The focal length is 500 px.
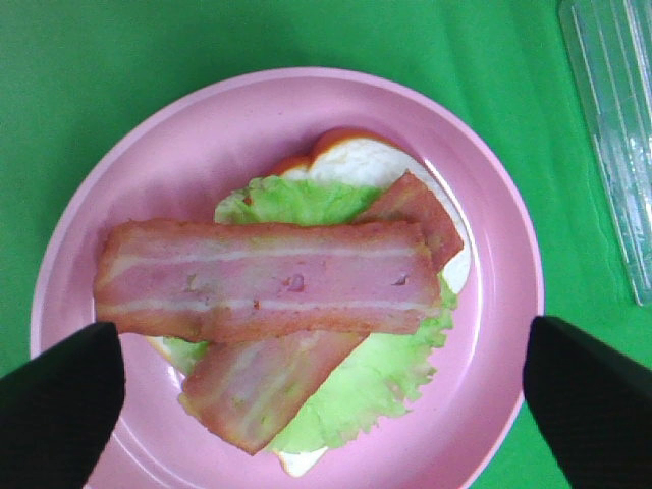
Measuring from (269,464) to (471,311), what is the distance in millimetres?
118

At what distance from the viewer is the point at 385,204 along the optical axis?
20.5 centimetres

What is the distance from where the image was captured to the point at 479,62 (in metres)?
0.241

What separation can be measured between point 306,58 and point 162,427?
0.554 feet

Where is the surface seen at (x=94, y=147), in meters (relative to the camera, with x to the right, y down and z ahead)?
(-0.091, -0.030, 0.200)

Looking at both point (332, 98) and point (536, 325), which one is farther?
point (332, 98)

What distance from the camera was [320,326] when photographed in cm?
20.3

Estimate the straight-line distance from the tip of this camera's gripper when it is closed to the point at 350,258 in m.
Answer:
0.084

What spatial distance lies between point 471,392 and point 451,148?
0.119m

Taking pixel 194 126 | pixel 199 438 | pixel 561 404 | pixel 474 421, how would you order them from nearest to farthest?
pixel 561 404
pixel 194 126
pixel 199 438
pixel 474 421

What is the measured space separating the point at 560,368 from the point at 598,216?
195 mm

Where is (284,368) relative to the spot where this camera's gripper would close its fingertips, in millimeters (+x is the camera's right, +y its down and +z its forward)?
(-16, 26, 79)

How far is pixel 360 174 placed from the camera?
0.679 feet

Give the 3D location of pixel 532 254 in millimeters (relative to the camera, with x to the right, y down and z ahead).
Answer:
(93, 14, 225)

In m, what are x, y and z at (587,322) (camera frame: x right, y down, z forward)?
(0.145, 0.055, 0.279)

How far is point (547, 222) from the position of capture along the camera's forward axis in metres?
0.263

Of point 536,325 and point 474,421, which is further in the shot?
point 474,421

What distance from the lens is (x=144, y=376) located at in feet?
0.690

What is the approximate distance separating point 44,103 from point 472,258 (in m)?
0.189

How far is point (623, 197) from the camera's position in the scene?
0.885 feet

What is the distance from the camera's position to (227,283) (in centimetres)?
19.2

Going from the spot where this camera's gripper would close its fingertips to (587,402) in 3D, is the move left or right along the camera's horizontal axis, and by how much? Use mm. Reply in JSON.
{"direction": "right", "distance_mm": 50}

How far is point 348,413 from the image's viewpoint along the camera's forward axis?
0.215 m

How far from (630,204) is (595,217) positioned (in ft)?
0.064

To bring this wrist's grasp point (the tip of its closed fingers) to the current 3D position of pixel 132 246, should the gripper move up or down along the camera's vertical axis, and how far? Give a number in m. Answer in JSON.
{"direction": "up", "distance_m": 0.023}

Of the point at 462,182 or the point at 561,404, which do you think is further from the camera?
the point at 462,182

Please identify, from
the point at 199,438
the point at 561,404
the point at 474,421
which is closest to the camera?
the point at 561,404
